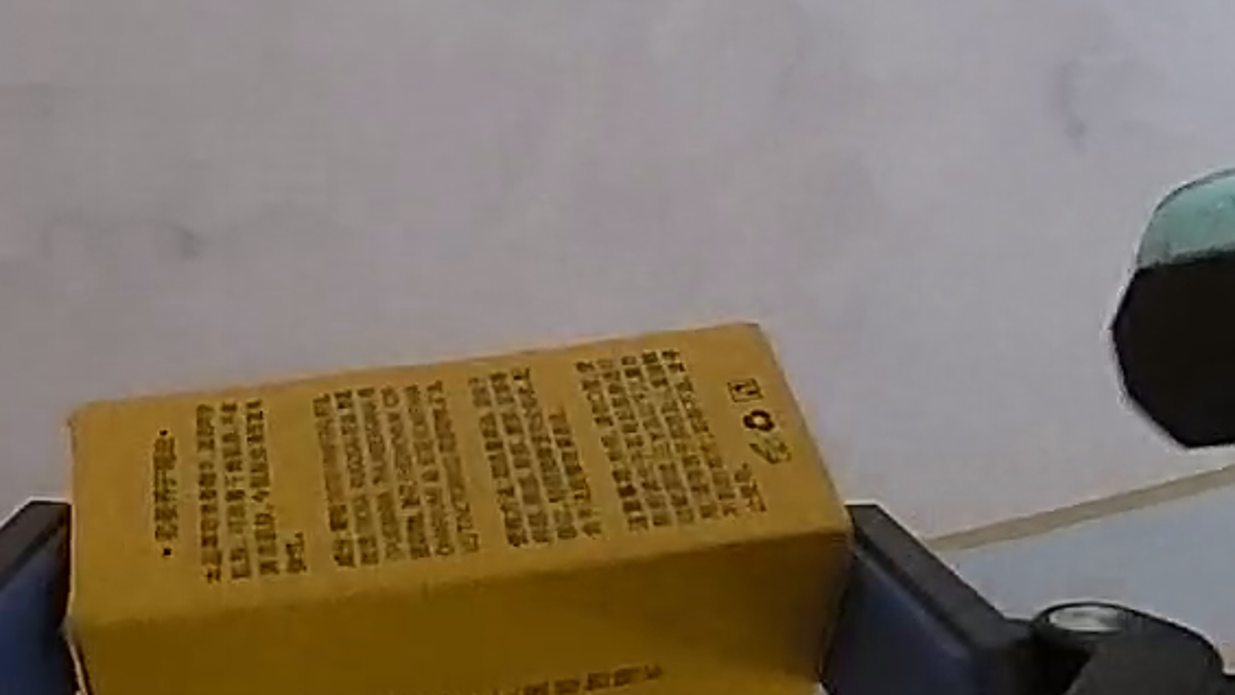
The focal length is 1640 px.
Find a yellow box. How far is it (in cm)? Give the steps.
Pixel: (449, 578)
Endpoints: (68, 620), (849, 520)
Span in the image = sqrt((849 - 68)^2 + (620 - 520)^2) = 787 px
True span ≈ 6.5 cm
Depth = focal length * true span / span in the image = 1640 * 6.5 / 787 = 13.5 cm
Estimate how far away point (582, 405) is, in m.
0.145
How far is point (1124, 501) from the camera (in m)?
0.265
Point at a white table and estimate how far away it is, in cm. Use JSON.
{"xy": [252, 1], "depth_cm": 35.5}
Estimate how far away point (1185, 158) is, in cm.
32.9
